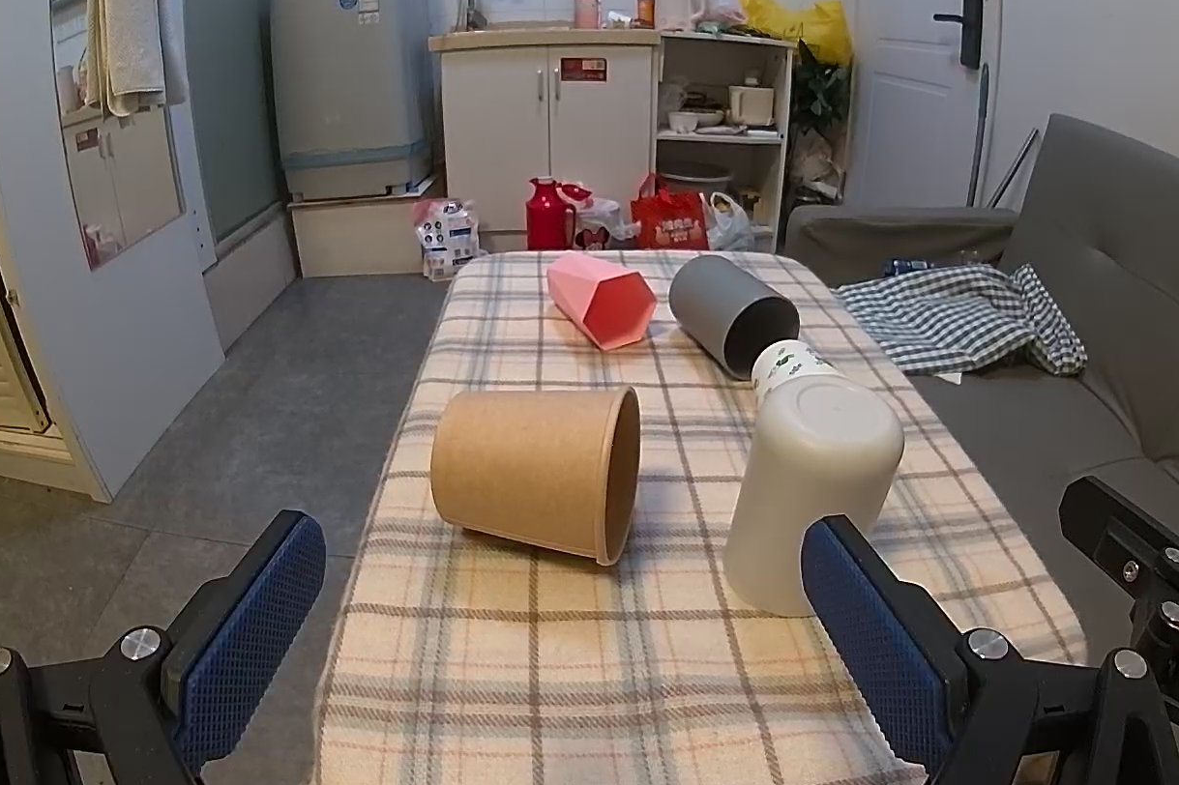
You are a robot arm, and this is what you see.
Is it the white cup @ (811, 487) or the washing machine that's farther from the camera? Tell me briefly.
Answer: The washing machine is farther.
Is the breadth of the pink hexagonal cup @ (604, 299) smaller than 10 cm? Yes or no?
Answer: yes
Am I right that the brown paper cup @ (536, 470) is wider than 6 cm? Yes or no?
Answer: yes
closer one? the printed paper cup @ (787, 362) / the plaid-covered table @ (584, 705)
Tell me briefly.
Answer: The closer one is the plaid-covered table.
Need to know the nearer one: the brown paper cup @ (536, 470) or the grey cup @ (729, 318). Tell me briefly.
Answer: The brown paper cup is in front.
